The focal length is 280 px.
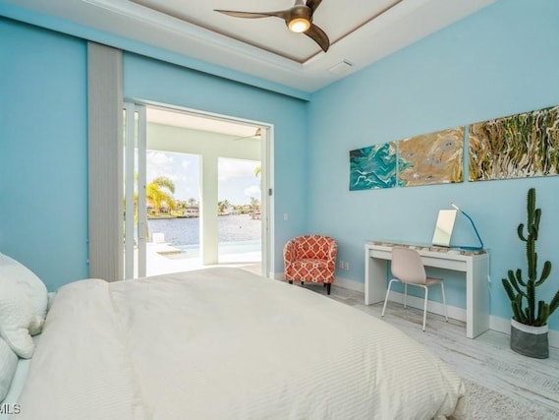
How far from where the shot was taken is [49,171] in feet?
8.81

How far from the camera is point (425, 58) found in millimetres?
3227

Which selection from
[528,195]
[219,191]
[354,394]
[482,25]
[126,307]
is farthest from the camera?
[219,191]

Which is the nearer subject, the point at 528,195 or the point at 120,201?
the point at 528,195

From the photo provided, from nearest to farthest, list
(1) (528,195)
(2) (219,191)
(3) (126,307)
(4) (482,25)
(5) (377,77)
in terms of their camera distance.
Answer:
(3) (126,307)
(1) (528,195)
(4) (482,25)
(5) (377,77)
(2) (219,191)

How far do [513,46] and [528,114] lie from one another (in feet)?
2.13

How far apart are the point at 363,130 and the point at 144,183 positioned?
2.90 m

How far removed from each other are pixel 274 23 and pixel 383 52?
1385 mm

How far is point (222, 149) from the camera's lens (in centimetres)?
609

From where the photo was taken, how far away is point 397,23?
9.54ft

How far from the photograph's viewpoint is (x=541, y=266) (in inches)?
98.5

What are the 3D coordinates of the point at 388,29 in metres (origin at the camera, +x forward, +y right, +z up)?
(3.00, 1.13, 1.88)

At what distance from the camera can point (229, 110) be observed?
3882 mm

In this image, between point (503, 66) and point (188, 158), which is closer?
point (503, 66)

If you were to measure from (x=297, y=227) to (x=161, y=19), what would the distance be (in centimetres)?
324

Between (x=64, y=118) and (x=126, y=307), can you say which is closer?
(x=126, y=307)

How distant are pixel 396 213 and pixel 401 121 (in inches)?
43.9

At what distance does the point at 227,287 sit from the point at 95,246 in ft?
6.25

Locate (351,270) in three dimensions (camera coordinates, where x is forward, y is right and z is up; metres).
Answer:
(4.06, 1.01, -0.86)

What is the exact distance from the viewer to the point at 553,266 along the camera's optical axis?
96.3 inches

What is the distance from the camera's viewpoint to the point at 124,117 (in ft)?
10.4

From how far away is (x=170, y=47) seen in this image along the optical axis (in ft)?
10.5

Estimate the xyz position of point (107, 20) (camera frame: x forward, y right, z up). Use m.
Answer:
(2.70, -1.69, 1.86)
